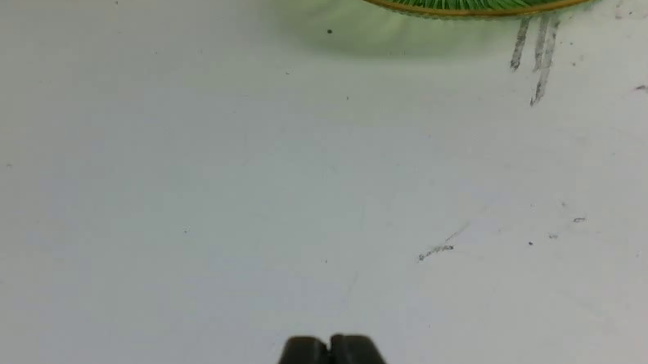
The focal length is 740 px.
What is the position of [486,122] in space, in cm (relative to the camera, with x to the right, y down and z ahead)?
(8.1, -3.0, 37.3)

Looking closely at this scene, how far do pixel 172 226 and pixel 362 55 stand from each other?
0.461ft

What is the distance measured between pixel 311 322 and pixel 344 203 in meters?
0.063

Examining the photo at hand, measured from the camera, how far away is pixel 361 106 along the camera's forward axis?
398 millimetres

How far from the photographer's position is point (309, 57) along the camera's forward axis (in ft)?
1.377

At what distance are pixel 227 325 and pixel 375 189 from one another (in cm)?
10.1

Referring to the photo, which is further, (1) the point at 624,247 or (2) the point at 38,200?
(2) the point at 38,200

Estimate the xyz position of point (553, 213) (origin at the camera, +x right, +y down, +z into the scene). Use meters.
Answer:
(0.106, 0.014, 0.346)

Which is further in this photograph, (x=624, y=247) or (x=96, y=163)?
(x=96, y=163)

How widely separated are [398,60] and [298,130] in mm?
66

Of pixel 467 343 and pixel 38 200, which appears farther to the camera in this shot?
pixel 38 200

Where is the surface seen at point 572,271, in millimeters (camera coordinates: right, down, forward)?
(110, 40, 333)

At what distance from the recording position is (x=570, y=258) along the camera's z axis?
1.100ft

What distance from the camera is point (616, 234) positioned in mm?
334

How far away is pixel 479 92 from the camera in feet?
1.249

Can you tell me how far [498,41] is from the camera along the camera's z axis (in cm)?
38.9

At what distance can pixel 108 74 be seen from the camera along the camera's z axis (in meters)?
0.461

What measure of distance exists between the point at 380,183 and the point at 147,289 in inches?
5.31

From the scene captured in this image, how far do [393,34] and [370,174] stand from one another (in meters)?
0.084

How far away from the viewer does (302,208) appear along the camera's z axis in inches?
15.08

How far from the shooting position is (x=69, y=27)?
1.605 ft
